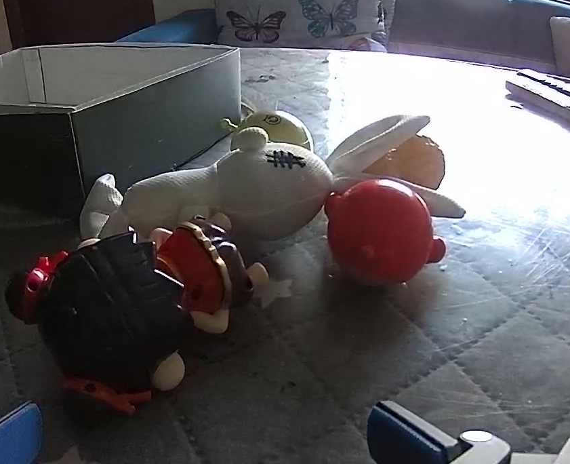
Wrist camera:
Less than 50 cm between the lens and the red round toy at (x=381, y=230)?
yes
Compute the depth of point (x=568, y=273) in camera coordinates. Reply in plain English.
By my estimate, point (x=568, y=273) is 25.0 cm from the camera.
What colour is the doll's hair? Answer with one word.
Black
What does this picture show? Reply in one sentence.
Several toys, including a long-eared stuffed toy and a doll with black hair, lie on a shiny quilted-pattern surface beside an open box, with cushions in the background.
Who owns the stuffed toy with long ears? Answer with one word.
Unknown
